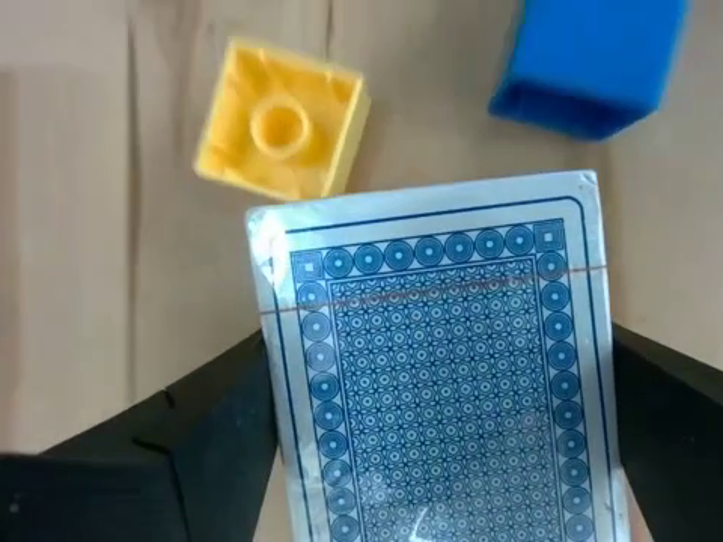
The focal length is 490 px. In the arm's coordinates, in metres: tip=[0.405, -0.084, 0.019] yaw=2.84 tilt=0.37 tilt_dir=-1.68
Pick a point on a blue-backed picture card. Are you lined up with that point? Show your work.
Blue-backed picture card: pixel (443, 377)
Where the gripper would land: (450, 350)
Error right in the image ~ -0.002 m
Error up in the image ~ -0.002 m
Image right, in the arm's axes = (cos(yaw), sin(yaw)) = (cos(2.84), sin(2.84)) = (-0.955, 0.297)
Image up, in the arm's axes = (-sin(yaw), cos(yaw)) = (-0.297, -0.955)
Move = error right * image right + error up * image up = -0.002 * (-0.955, 0.297) + (-0.002) * (-0.297, -0.955) = (0.003, 0.001) m
Goal = tip + move = (0.405, -0.084) + (0.003, 0.001) = (0.408, -0.083) m
Distance to move = sqrt(0.003**2 + 0.001**2) = 0.003 m
Lined up (within 0.02 m)? 0.003 < 0.02, so yes
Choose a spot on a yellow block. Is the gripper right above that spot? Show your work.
Yellow block: pixel (282, 139)
Where the gripper would land: (450, 350)
Error right in the image ~ -0.038 m
Error up in the image ~ 0.048 m
Image right, in the arm's axes = (cos(yaw), sin(yaw)) = (cos(2.84), sin(2.84)) = (-0.955, 0.297)
Image up, in the arm's axes = (-sin(yaw), cos(yaw)) = (-0.297, -0.955)
Move = error right * image right + error up * image up = -0.038 * (-0.955, 0.297) + 0.048 * (-0.297, -0.955) = (0.022, -0.057) m
Goal = tip + move = (0.405, -0.084) + (0.022, -0.057) = (0.427, -0.141) m
Distance to move = sqrt(0.022**2 + (-0.057)**2) = 0.061 m
Lined up (within 0.02 m)? 0.061 >= 0.02, so no
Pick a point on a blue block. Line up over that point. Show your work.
Blue block: pixel (586, 60)
Where the gripper would land: (450, 350)
Error right in the image ~ 0.027 m
Error up in the image ~ 0.060 m
Image right, in the arm's axes = (cos(yaw), sin(yaw)) = (cos(2.84), sin(2.84)) = (-0.955, 0.297)
Image up, in the arm's axes = (-sin(yaw), cos(yaw)) = (-0.297, -0.955)
Move = error right * image right + error up * image up = 0.027 * (-0.955, 0.297) + 0.060 * (-0.297, -0.955) = (-0.044, -0.049) m
Goal = tip + move = (0.405, -0.084) + (-0.044, -0.049) = (0.361, -0.133) m
Distance to move = sqrt((-0.044)**2 + (-0.049)**2) = 0.066 m
Lined up before the move (within 0.02 m)? 0.066 >= 0.02, so no
